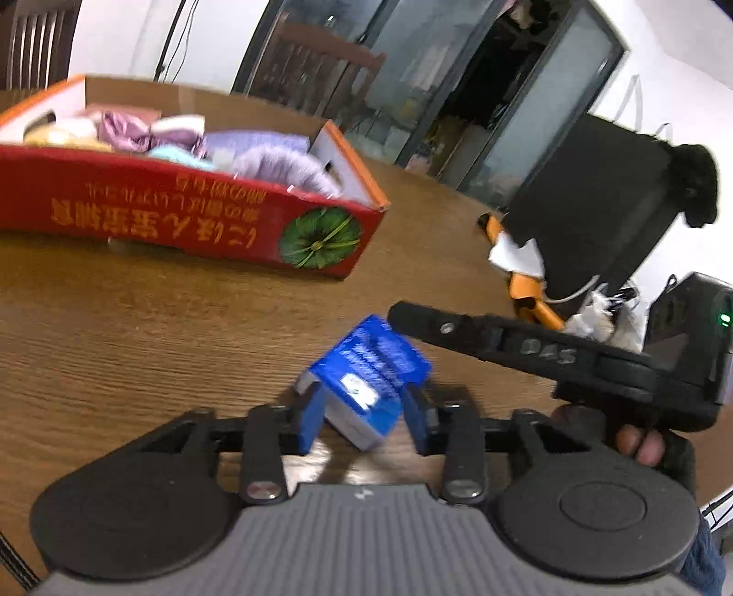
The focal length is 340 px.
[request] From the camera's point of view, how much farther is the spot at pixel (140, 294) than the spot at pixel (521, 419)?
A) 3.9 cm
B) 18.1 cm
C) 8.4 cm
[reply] C
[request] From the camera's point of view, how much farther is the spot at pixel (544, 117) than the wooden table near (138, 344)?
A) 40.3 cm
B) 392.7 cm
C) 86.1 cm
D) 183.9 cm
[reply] D
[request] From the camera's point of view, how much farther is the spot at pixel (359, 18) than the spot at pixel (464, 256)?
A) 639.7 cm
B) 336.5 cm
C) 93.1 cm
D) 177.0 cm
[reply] C
